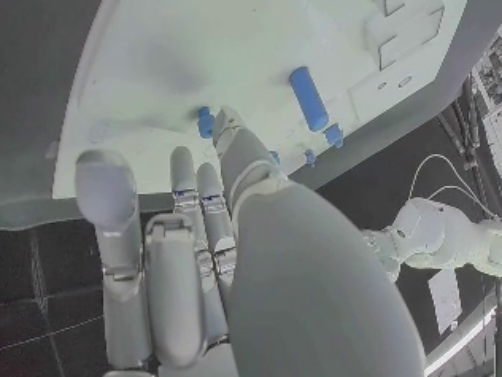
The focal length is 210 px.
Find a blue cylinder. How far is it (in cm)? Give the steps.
Position in the image: (304, 88)
Edges: (297, 71), (321, 129)
Apparent size = √((321 − 297)² + (129 − 71)²) = 63 px
Actual size ≈ 4.1 cm
Distance = focal length × actual size / apparent size = 210 × 4.1 / 63 = 13.7 cm
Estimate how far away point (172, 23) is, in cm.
8.2
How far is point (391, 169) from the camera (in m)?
0.706
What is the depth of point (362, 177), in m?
0.745
